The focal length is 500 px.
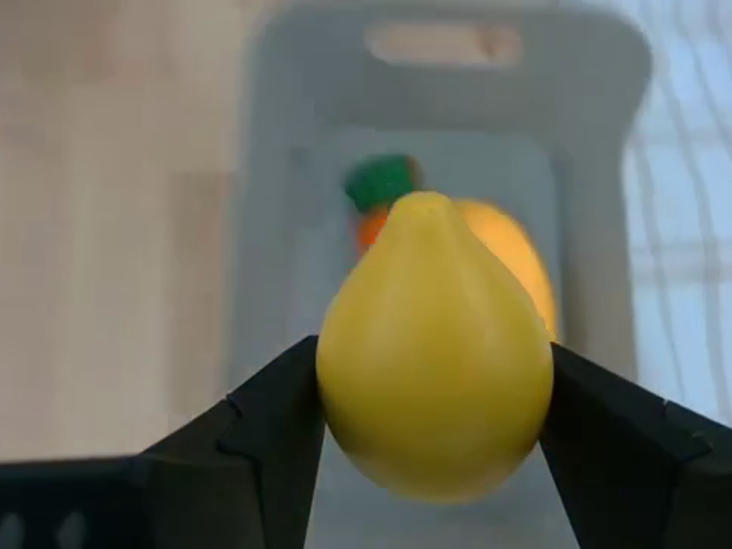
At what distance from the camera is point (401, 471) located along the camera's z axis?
0.078 meters

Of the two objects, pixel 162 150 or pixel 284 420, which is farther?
pixel 162 150

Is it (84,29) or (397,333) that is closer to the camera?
(397,333)

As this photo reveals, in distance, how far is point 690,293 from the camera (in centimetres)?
20.2

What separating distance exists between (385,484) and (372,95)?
168mm

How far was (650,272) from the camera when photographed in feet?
0.661

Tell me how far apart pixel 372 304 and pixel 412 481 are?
29 millimetres

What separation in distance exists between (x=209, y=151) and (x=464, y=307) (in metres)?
0.198

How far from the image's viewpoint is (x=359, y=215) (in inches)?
8.94

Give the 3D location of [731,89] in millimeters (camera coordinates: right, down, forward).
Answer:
(175, -89, 226)

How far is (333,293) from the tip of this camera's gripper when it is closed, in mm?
117

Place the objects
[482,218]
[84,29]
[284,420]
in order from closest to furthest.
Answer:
[284,420] → [482,218] → [84,29]

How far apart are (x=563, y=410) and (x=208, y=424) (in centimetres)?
6.0

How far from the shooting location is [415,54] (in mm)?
188

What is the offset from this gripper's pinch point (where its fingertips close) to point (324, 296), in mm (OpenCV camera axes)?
(-34, -10, 113)

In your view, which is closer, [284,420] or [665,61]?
[284,420]

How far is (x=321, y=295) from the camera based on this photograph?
0.221 meters

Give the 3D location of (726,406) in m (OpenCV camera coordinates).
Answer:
(0.152, 0.056, 0.198)

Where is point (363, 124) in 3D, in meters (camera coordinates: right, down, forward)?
(-0.001, -0.069, 0.228)

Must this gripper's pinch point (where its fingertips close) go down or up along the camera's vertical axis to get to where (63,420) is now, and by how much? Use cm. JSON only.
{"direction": "down", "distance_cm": 4.2}

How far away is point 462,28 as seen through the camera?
0.603 feet

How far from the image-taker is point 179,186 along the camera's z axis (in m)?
0.236

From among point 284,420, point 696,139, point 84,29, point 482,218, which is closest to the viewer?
point 284,420

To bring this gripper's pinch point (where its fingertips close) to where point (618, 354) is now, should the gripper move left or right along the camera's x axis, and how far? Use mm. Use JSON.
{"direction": "right", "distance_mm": 78}

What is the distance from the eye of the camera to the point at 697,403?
0.194 m

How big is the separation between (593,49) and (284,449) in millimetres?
172

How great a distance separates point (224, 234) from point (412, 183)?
0.299ft
